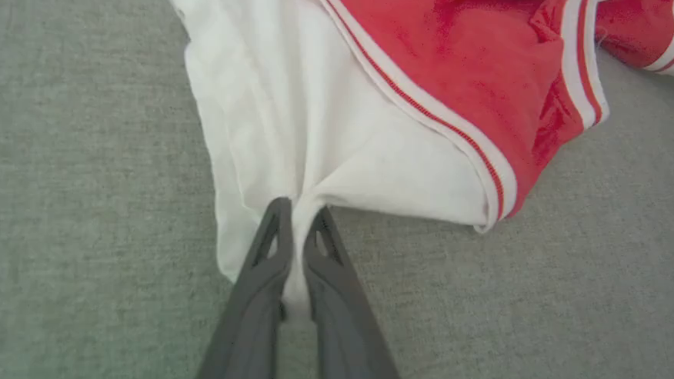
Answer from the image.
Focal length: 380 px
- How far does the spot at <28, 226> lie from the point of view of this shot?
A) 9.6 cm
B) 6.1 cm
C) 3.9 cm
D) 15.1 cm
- A
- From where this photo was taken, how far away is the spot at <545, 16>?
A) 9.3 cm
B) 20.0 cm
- B
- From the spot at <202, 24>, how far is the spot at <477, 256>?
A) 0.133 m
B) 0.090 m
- A
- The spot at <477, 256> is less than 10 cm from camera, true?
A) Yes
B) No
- B
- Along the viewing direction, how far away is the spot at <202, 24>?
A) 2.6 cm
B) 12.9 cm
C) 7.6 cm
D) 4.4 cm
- B
